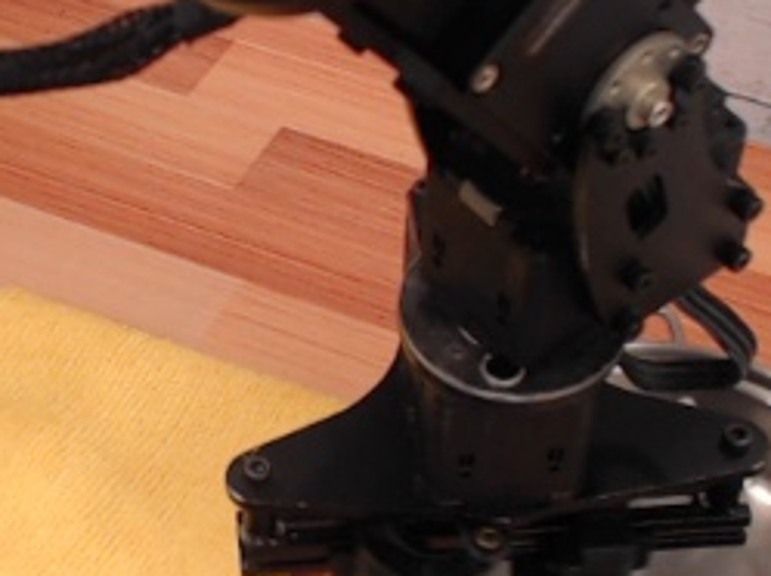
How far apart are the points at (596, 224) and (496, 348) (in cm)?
4.4
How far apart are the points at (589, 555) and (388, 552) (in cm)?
3.9
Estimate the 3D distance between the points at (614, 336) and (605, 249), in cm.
2.6
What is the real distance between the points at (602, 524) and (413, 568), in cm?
3.8
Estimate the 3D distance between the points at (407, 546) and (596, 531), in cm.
3.7
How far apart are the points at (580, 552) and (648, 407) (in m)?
0.03
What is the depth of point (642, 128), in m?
0.27
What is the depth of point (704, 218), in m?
0.30
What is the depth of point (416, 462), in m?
0.36
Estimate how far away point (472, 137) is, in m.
0.30
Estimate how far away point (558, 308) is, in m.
0.30
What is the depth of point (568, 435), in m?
0.34
